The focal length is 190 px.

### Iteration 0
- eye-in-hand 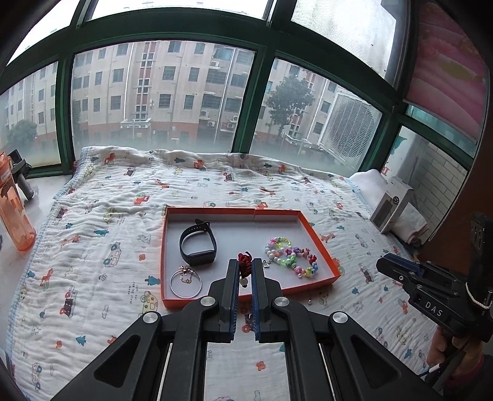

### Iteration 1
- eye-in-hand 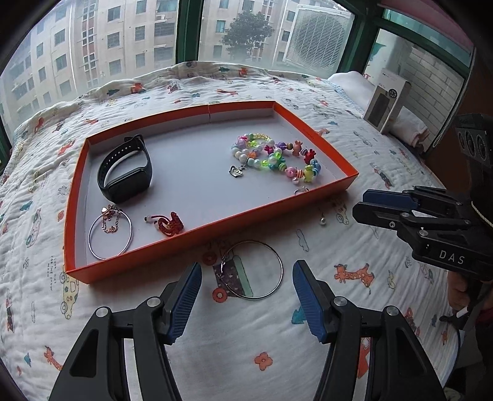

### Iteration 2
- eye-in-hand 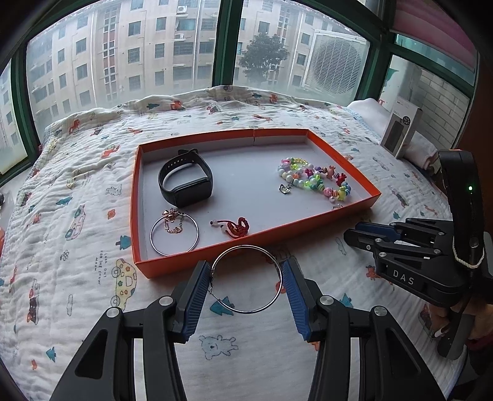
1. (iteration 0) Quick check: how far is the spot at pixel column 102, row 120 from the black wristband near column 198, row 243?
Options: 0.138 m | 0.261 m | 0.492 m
0.492 m
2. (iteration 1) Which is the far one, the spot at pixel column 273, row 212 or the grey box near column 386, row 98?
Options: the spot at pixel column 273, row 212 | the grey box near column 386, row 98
the grey box near column 386, row 98
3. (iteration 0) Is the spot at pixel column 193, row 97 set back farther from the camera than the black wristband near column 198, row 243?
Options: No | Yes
Yes
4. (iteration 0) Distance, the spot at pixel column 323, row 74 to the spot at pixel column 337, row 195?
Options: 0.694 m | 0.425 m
0.425 m
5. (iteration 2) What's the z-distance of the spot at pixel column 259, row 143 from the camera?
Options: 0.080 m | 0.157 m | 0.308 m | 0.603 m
0.308 m
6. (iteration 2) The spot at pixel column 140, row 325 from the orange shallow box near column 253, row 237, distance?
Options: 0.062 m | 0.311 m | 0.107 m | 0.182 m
0.107 m
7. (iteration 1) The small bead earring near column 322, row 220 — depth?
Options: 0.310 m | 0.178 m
0.178 m
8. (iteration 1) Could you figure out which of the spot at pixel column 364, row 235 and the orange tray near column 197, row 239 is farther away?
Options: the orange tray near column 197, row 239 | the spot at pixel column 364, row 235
the spot at pixel column 364, row 235
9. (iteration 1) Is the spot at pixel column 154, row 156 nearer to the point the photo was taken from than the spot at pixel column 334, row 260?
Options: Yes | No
No
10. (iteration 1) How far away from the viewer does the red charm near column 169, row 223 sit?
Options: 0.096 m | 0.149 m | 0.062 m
0.149 m
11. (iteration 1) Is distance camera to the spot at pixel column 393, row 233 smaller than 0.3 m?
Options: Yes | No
Yes
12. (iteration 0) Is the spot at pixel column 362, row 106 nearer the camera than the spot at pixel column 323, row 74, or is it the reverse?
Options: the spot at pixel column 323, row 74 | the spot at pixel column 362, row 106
the spot at pixel column 323, row 74
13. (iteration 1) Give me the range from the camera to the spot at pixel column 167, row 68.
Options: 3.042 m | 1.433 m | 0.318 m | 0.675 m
0.318 m
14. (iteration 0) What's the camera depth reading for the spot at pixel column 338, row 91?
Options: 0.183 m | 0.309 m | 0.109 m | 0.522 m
0.522 m
